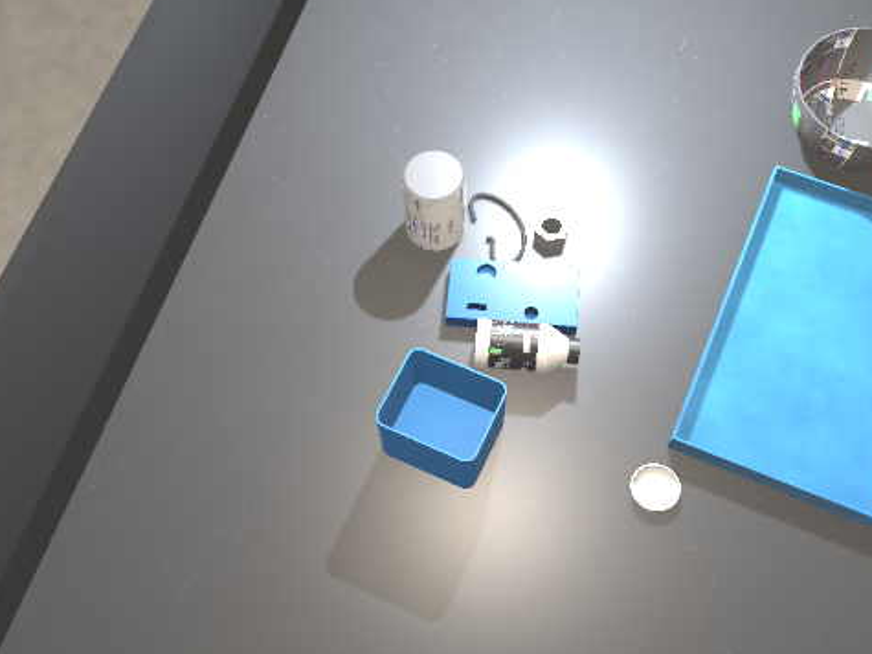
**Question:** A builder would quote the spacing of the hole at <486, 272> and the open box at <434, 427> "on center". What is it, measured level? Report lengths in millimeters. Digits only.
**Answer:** 206

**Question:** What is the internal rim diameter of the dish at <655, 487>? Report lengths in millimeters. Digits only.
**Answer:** 51

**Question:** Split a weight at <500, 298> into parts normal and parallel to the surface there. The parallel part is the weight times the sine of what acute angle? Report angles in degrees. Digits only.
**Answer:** 0

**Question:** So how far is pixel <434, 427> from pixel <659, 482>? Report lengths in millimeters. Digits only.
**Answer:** 260

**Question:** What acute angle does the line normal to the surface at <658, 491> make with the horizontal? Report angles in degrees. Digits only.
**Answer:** 90

